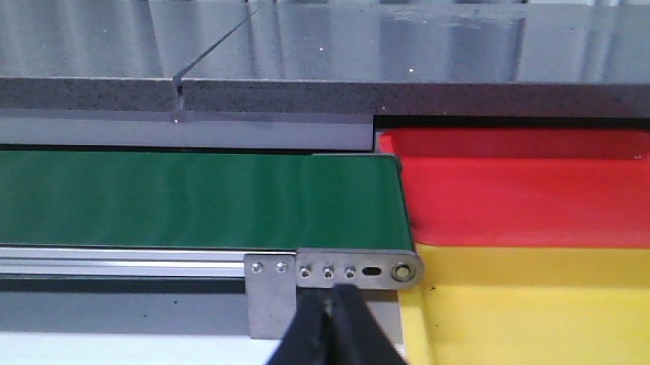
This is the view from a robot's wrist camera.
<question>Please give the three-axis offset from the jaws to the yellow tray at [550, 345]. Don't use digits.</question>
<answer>right by fourteen centimetres; down by fifteen centimetres; forward by twenty centimetres</answer>
